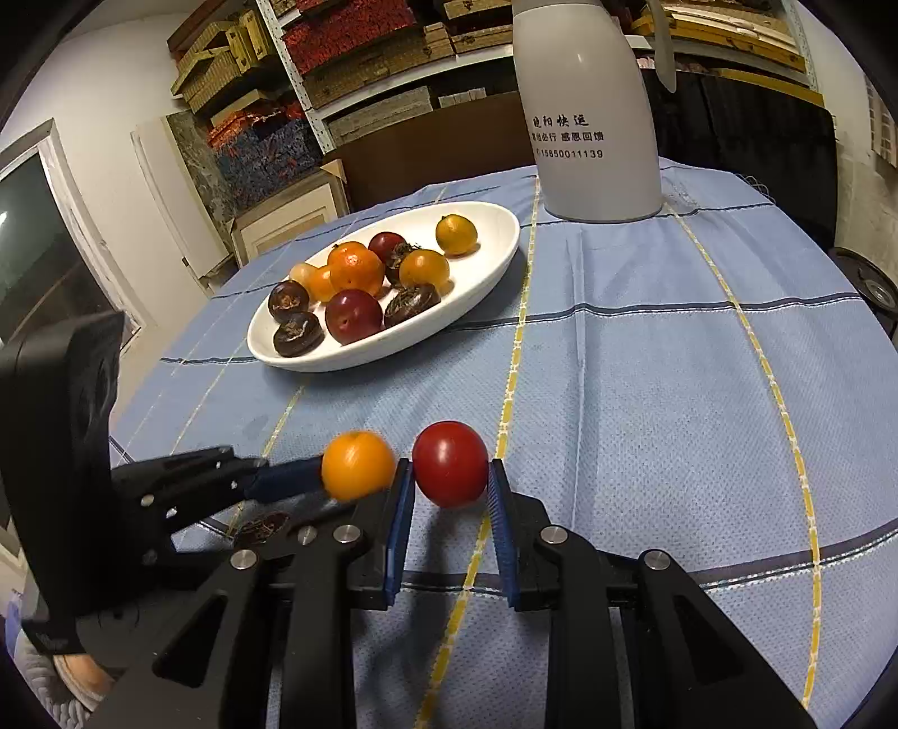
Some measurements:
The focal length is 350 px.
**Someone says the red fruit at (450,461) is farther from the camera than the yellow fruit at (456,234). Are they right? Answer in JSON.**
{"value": "no"}

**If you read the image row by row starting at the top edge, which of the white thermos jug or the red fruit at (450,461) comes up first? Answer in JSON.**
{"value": "the white thermos jug"}

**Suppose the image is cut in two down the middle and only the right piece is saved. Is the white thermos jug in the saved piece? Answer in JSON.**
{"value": "yes"}

